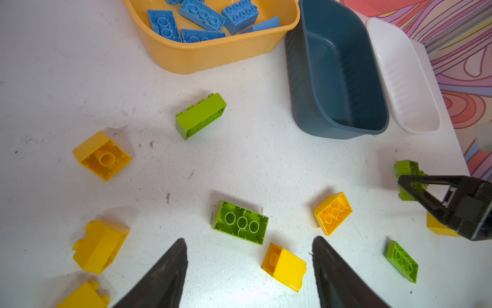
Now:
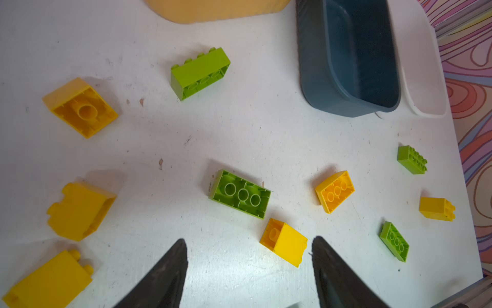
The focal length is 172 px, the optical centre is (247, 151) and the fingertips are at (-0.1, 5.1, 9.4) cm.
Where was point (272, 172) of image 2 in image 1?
[270, 198]
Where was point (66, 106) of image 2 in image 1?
[91, 157]
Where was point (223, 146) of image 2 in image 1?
[223, 177]
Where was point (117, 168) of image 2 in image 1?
[130, 205]
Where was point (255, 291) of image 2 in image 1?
out of view
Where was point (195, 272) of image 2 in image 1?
[200, 299]
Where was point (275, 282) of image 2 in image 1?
out of view
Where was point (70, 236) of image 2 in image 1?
[91, 268]
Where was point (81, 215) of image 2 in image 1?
[101, 250]
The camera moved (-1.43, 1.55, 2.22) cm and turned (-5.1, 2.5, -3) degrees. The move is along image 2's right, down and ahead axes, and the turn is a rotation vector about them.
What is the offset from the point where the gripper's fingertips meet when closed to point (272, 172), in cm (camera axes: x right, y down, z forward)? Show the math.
Same point in image 1: (270, 198)
Lens distortion: small
Corrected for the turn = (270, 198) rotated by (5.1, -2.5, 3) degrees = (260, 183)
Shift in x = 260 − 272 = -12 px
Pixels from centre = 260 − 247 = 13 px
Depth = (focal length × move right − pixels from centre × move ahead) ÷ shift = (172 × (-1.43) − 13 × 2.22) ÷ (-12) = (-245.96 − 28.86) ÷ (-12) = -274.82 ÷ (-12) = 22.9 cm
Right of the camera = (x − centre x) × depth ÷ focal length = (272 − 247) × 22.9 ÷ 172 = 3.3 cm
Down from the camera = (y − centre y) × depth ÷ focal length = (172 − 151) × 22.9 ÷ 172 = 2.8 cm
Offset = (right, down, depth) − fingertips = (3.3, 2.8, 22.9) − (-0.1, 5.1, 9.4) = (3.4, -2.3, 13.5) cm
Between the fingers? no
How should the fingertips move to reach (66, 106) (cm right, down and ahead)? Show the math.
Same point in image 1: (91, 157)
Lens distortion: small, but non-square pixels can throw off triangulation
Depth ≈ 13.5 cm
Right of the camera ≈ -14.2 cm
Down from the camera ≈ -3.3 cm
Offset = (right, down, depth) − fingertips = (-14.2, -3.3, 13.5) − (-0.1, 5.1, 9.4) = (-14.1, -8.4, 4.1) cm
Between the fingers? no
